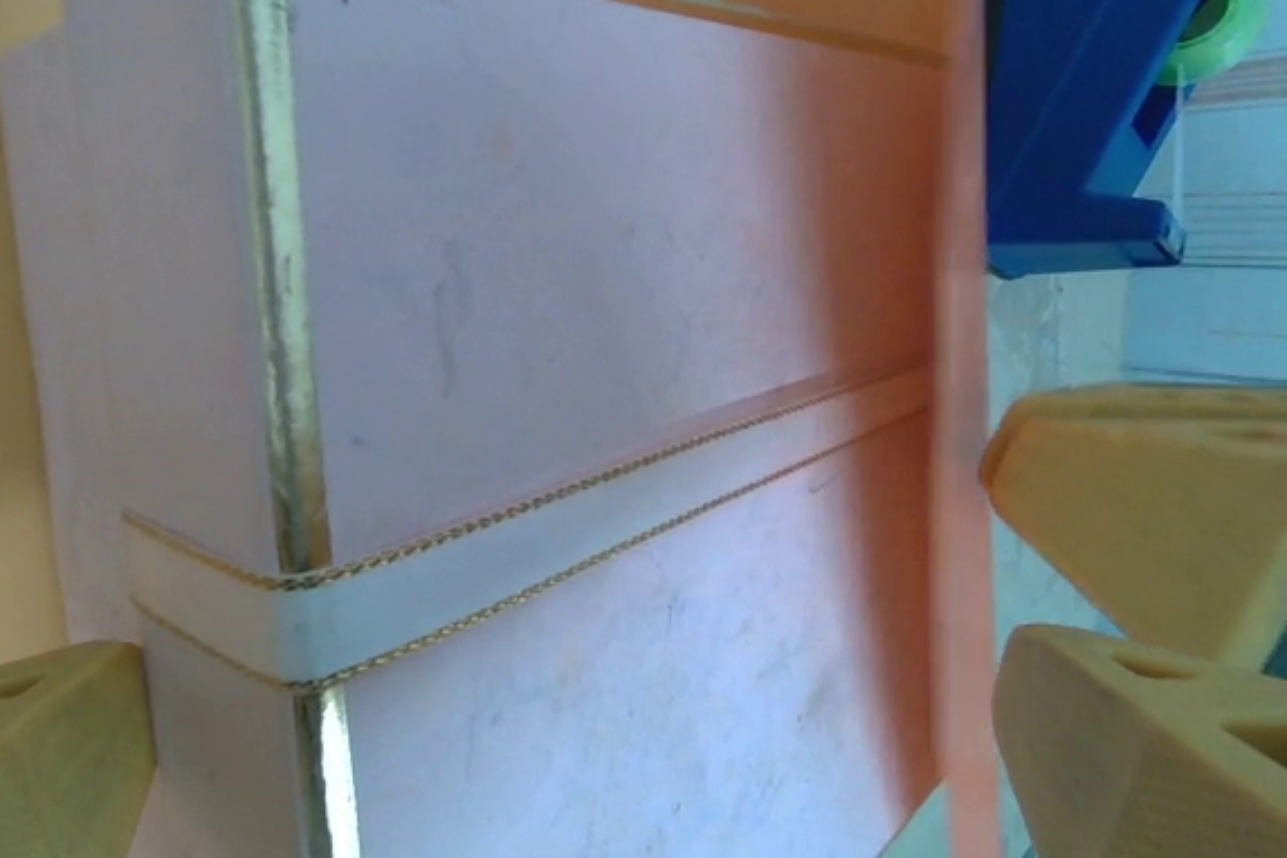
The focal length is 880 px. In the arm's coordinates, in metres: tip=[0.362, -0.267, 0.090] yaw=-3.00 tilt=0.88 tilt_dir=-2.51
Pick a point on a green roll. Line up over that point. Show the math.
Green roll: pixel (1218, 10)
Going straight down, the gripper lands at: (566, 670)
Offset right in the image ≈ 0.317 m
Offset up in the image ≈ 0.138 m
Image right, in the arm's axes = (cos(yaw), sin(yaw)) = (cos(-3.00), sin(-3.00)) = (-0.990, -0.141)
Image up, in the arm's axes = (-sin(yaw), cos(yaw)) = (0.141, -0.990)
Move = offset right × image right + offset up × image up = 0.317 × (-0.990, -0.141) + 0.138 × (0.141, -0.990) = (-0.294, -0.181) m
Goal = tip + move = (0.362, -0.267) + (-0.294, -0.181) = (0.068, -0.448) m
Length of the move = √((-0.294)² + (-0.181)²) = 0.345 m
Lined up before moving (within 0.02 m)? 0.345 ≥ 0.02, so no
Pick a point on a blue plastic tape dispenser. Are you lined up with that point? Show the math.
Blue plastic tape dispenser: pixel (1097, 41)
Going straight down, the gripper lands at: (566, 670)
Offset right in the image ≈ 0.290 m
Offset up in the image ≈ 0.127 m
Image right, in the arm's axes = (cos(yaw), sin(yaw)) = (cos(-3.00), sin(-3.00)) = (-0.990, -0.141)
Image up, in the arm's axes = (-sin(yaw), cos(yaw)) = (0.141, -0.990)
Move = offset right × image right + offset up × image up = 0.290 × (-0.990, -0.141) + 0.127 × (0.141, -0.990) = (-0.269, -0.167) m
Goal = tip + move = (0.362, -0.267) + (-0.269, -0.167) = (0.093, -0.434) m
Length of the move = √((-0.269)² + (-0.167)²) = 0.317 m
Lined up (within 0.02 m)? 0.317 ≥ 0.02, so no
